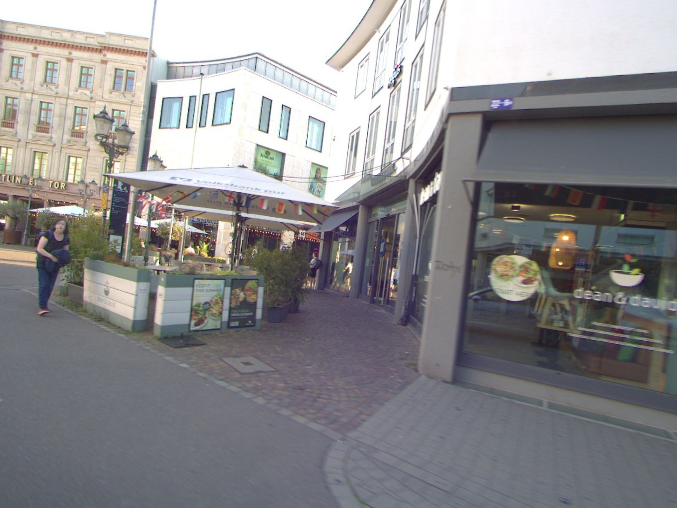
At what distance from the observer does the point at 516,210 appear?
7.32 metres

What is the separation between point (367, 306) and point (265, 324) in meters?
5.87

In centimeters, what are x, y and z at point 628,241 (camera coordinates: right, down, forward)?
(1415, -58, 2069)

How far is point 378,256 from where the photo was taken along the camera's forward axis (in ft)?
48.9

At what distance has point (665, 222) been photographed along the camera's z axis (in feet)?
21.4

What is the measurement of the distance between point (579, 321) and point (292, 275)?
6644 millimetres

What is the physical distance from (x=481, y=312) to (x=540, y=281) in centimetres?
651

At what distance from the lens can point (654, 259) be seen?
20111mm

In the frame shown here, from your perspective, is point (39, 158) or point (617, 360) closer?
point (617, 360)

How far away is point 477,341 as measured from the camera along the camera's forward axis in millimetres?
10991

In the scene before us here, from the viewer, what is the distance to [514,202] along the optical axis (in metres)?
7.30

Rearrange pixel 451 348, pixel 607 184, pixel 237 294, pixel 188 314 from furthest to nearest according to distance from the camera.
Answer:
pixel 237 294
pixel 188 314
pixel 451 348
pixel 607 184

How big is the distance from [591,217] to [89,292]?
892 cm

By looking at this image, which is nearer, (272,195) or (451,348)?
(451,348)

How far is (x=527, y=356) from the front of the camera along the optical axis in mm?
9777

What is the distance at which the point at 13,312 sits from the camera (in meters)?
6.89

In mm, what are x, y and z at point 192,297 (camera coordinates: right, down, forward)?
(-2390, 694, 6763)

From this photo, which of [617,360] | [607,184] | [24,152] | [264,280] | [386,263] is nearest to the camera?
[607,184]

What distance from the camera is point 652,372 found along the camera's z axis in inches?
394

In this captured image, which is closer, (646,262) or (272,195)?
(272,195)

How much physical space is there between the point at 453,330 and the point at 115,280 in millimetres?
5622

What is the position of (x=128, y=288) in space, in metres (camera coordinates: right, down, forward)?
(-3.43, 0.54, 6.75)

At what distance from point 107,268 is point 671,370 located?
13.3 m
